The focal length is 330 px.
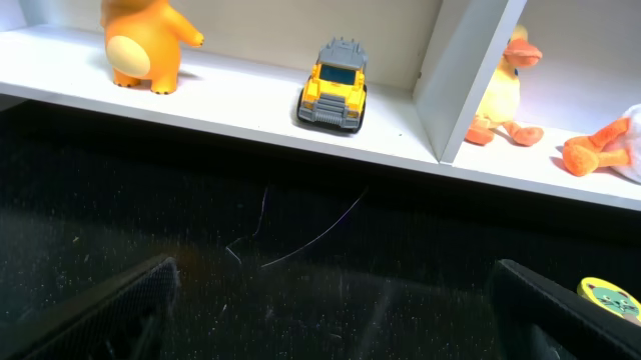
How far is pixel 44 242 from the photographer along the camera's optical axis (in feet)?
0.90

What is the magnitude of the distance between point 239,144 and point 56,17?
309 millimetres

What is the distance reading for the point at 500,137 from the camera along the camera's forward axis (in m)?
0.37

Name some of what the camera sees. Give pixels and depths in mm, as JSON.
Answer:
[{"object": "table", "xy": [299, 249], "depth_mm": 315}, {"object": "shelf", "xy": [402, 150], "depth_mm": 303}, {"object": "truck", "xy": [336, 85], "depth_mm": 286}, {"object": "orange duck", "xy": [145, 40], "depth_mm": 291}]

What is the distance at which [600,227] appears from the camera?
43.3 cm

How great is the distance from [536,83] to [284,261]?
0.39 m

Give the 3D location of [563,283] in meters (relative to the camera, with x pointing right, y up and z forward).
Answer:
(0.258, -0.106, 0.332)

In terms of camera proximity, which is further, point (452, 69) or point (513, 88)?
point (513, 88)

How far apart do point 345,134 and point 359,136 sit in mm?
14

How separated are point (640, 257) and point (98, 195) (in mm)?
630

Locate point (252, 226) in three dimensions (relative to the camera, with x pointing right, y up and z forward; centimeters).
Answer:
(-6.2, -4.7, 33.1)

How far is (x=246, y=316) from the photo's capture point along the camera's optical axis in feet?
0.81

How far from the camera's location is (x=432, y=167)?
295mm

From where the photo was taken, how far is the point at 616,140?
0.32 meters

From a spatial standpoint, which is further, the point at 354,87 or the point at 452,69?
the point at 452,69

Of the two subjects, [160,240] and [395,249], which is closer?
[160,240]

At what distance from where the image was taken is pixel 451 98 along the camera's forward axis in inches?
11.78

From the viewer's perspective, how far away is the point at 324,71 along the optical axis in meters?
0.29
